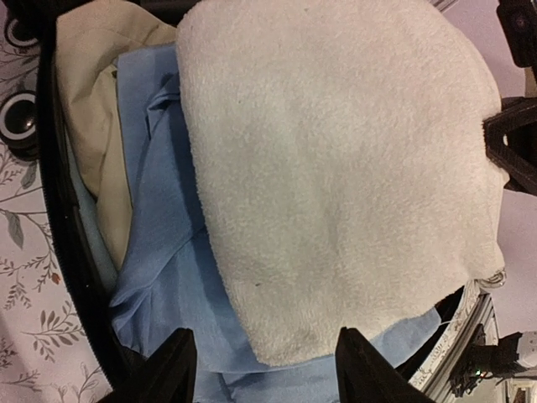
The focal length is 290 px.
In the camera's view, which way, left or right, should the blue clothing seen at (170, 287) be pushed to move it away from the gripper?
left

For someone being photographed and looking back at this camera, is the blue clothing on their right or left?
right

